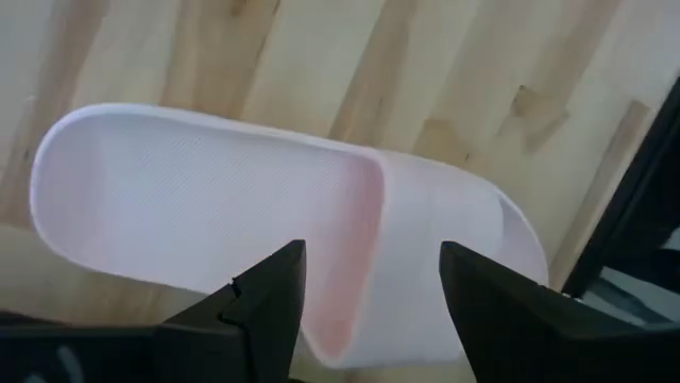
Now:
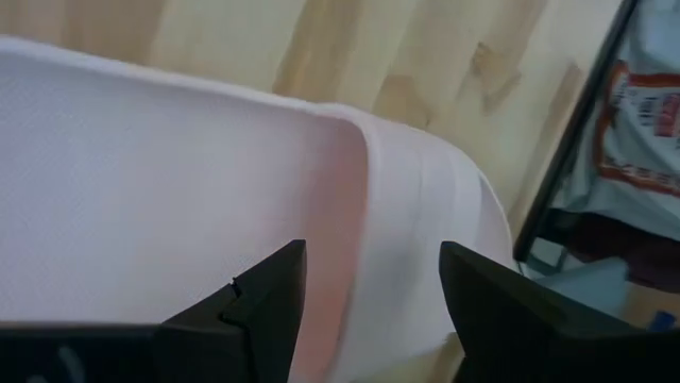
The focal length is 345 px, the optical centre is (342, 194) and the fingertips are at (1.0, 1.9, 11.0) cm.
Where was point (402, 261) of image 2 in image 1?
[414, 268]
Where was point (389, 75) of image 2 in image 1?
[429, 119]
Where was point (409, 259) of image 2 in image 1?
[422, 266]
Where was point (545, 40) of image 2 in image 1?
[598, 80]
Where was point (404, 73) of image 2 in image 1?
[442, 118]
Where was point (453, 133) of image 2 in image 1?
[493, 167]
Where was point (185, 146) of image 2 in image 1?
[259, 176]
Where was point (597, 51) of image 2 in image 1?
[668, 87]
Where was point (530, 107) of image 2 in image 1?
[583, 144]
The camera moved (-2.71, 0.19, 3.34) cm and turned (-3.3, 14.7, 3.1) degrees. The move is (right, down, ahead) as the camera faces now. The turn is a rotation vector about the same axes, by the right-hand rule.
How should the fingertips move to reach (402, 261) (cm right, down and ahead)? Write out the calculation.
Same point in image 1: (414, 268)
Lens distortion: small
With the camera's turn undone = (414, 268) rotated by (3.3, -14.7, -3.1) degrees = (327, 245)
Disparity in x = 327 - 402 = -75 px
Pixels from centre = 327 - 342 = -15 px
Depth = (focal length × move right - pixels from centre × move ahead) / disparity = (345 × (-2.71) - (-15) × 3.34) / (-75) = (-934.95 - (-50.1)) / (-75) = -884.85 / (-75) = 11.8 cm
Right of the camera = (x - centre x) × depth / focal length = (402 - 342) × 11.8 / 345 = 2.1 cm
Down from the camera = (y - centre y) × depth / focal length = (261 - 194) × 11.8 / 345 = 2.3 cm
Offset = (right, down, depth) - fingertips = (2.1, 2.3, 11.8) - (1.0, 1.9, 11.0) = (1.1, 0.4, 0.8) cm
Would the fingertips close on that exact spot? maybe
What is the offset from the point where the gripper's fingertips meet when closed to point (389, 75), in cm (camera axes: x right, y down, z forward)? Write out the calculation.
Same point in image 1: (429, 119)
Lens distortion: small
With the camera's turn undone = (429, 119) rotated by (3.3, -14.7, -3.1) degrees = (335, 98)
Disparity in x = 335 - 389 = -54 px
Pixels from centre = 335 - 342 = -7 px
Depth = (focal length × move right - pixels from centre × move ahead) / disparity = (345 × (-2.71) - (-7) × 3.34) / (-54) = (-934.95 - (-23.38)) / (-54) = -911.57 / (-54) = 16.9 cm
Right of the camera = (x - centre x) × depth / focal length = (389 - 342) × 16.9 / 345 = 2.3 cm
Down from the camera = (y - centre y) × depth / focal length = (75 - 194) × 16.9 / 345 = -5.8 cm
Offset = (right, down, depth) - fingertips = (2.3, -5.8, 16.9) - (1.0, 1.9, 11.0) = (1.3, -7.7, 5.9) cm
Would the fingertips close on that exact spot? no
